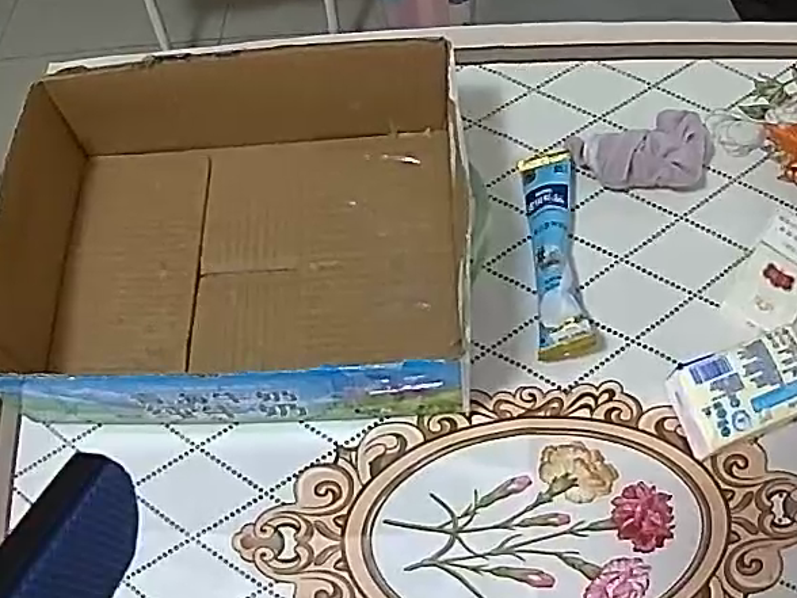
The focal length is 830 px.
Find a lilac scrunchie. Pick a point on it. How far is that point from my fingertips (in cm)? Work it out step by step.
Where the fingertips would meet: pixel (476, 428), depth ≈ 13.1 cm
Lilac scrunchie: pixel (649, 153), depth ≈ 68.3 cm
Ahead = object depth - fingertip depth = 68.3 - 13.1 = 55.2 cm
Right of the fingertips ≈ 14.4 cm
Down from the fingertips ≈ -8.4 cm
Distance = √(ahead² + right² + down²) = √(55.2² + 14.4² + (-8.4)²) = 57.7 cm
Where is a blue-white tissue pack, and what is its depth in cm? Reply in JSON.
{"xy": [747, 391], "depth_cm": 53.4}
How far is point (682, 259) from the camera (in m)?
0.64
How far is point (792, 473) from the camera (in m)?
0.55
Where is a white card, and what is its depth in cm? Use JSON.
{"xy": [785, 271], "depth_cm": 61.9}
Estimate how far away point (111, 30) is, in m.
1.76
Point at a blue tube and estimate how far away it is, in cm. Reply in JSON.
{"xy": [557, 258], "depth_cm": 60.6}
